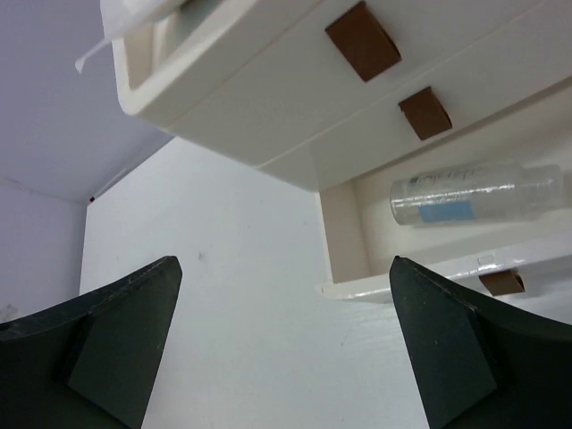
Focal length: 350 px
For the small bottle seen at [501, 191], the width is 4.1 cm.
The depth of the small bottle seen at [501, 191] is 24.9 cm.
